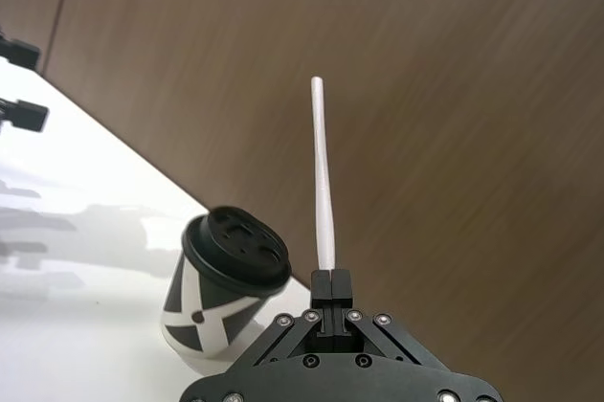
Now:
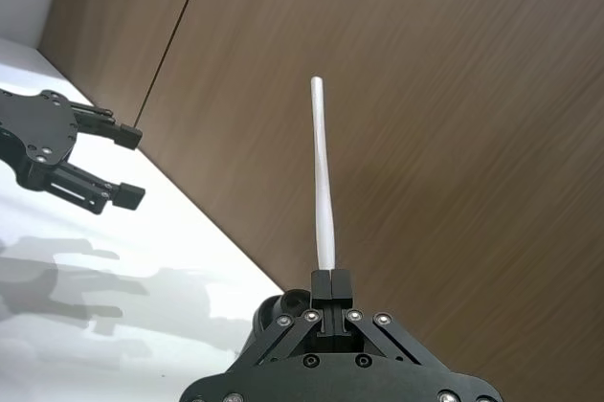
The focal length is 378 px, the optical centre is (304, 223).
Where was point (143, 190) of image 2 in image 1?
[45, 109]
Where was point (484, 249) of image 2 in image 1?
[413, 161]
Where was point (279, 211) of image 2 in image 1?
[212, 140]
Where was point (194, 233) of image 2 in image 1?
[126, 170]
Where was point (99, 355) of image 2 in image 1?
[23, 288]
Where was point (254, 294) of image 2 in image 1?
hidden
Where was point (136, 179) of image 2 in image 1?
[54, 117]
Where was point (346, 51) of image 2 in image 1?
out of view
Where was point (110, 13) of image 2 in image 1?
out of view
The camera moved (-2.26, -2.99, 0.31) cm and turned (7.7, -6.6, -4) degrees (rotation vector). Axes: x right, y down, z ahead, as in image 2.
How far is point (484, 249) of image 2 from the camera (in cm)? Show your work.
In image 1: (413, 161)
Lens distortion: small
With the camera's turn undone = (413, 161) rotated by (-7.7, 6.6, 4) degrees = (463, 220)
Shift in y = 220 - 249 = -29 px
Pixels from centre = 220 - 223 = -3 px
Depth = (focal length * move down - pixels from centre * move ahead) / shift = (378 * (-2.99) - (-3) * 0.31) / (-29) = (-1130.22 - (-0.93)) / (-29) = -1129.29 / (-29) = 38.9 cm
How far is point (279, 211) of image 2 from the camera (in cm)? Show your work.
In image 1: (212, 140)
Lens distortion: small
With the camera's turn undone = (212, 140) rotated by (-7.7, 6.6, 4) degrees = (262, 189)
Shift in y = 189 - 211 = -22 px
Pixels from centre = 189 - 223 = -34 px
Depth = (focal length * move down - pixels from centre * move ahead) / shift = (378 * (-2.99) - (-34) * 0.31) / (-22) = (-1130.22 - (-10.54)) / (-22) = -1119.68 / (-22) = 50.9 cm
